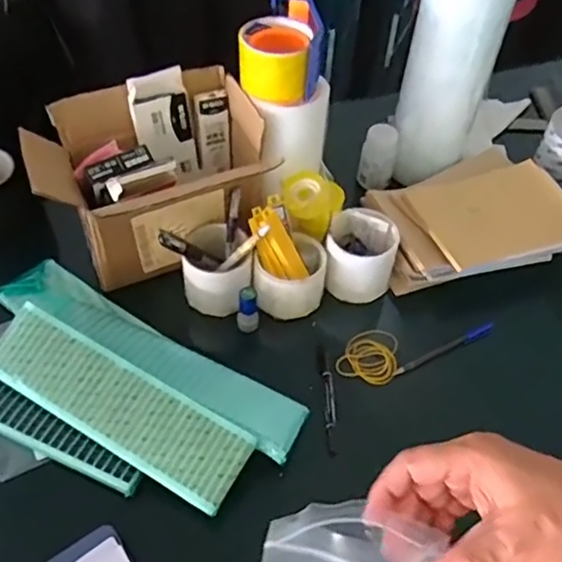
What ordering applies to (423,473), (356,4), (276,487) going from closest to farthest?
(423,473), (276,487), (356,4)

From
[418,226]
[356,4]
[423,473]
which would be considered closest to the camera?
[423,473]

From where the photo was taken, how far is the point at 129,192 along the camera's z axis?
65.6 cm

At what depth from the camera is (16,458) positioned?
1.947 feet

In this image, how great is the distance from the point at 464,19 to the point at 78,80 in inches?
33.47

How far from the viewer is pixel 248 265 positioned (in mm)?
717

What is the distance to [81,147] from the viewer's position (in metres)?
0.706

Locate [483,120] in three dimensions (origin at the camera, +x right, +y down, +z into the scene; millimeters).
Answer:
(342, -270, 1026)

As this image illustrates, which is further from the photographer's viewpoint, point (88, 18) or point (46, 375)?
point (88, 18)

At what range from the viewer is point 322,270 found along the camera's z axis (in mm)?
738

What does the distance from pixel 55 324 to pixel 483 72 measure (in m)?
0.612

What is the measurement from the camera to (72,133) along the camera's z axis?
0.696 meters

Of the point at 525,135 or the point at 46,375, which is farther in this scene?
the point at 525,135

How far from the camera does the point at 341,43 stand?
164.9cm

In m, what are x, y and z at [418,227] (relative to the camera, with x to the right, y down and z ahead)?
(0.175, -0.068, 0.775)

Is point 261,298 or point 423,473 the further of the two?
point 261,298

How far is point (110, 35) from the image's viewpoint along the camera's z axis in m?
1.233

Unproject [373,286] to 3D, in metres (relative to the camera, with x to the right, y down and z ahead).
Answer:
(0.112, 0.007, 0.734)

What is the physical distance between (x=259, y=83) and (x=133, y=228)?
8.44 inches

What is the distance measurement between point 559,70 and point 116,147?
2.715 feet

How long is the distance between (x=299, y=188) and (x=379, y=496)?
17.36 inches

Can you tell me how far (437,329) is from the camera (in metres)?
0.931

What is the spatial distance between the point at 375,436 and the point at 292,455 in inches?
3.58
